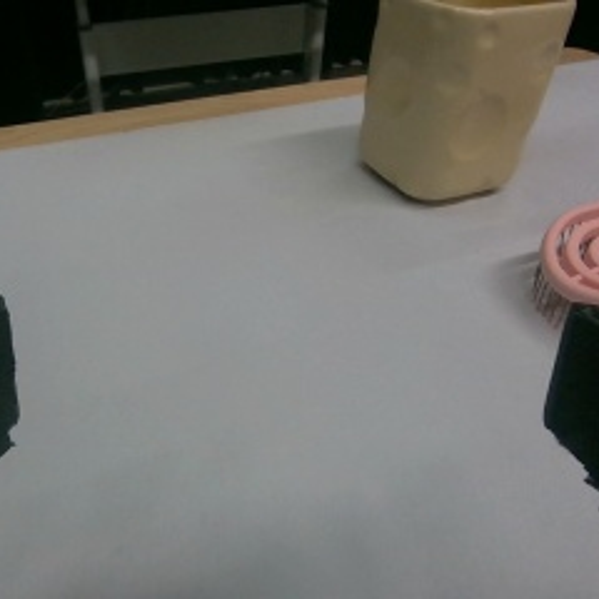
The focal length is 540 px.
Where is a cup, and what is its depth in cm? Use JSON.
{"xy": [465, 53], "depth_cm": 27.5}
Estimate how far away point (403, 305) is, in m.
0.266
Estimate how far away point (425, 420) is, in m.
0.213
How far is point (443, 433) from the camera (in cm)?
20.9
